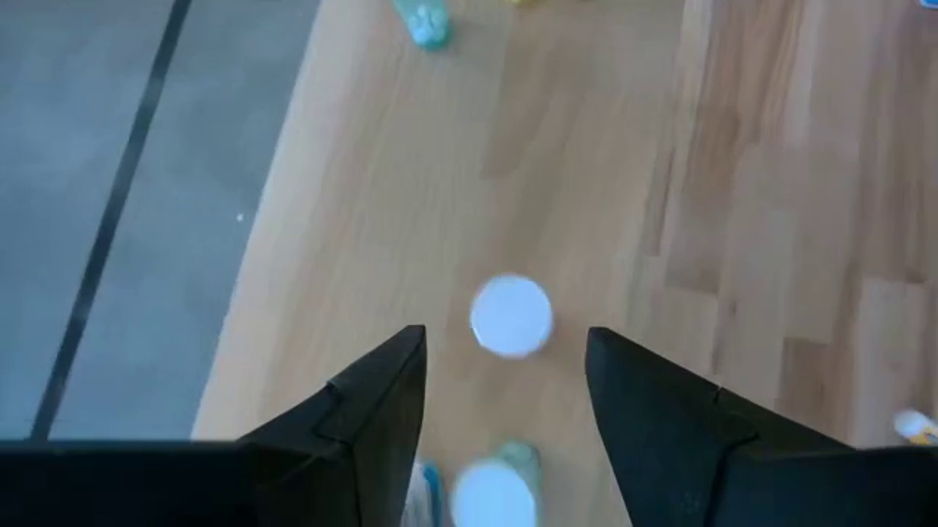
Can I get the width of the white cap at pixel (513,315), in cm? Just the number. 2.7
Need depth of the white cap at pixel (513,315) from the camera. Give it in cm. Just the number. 15.7
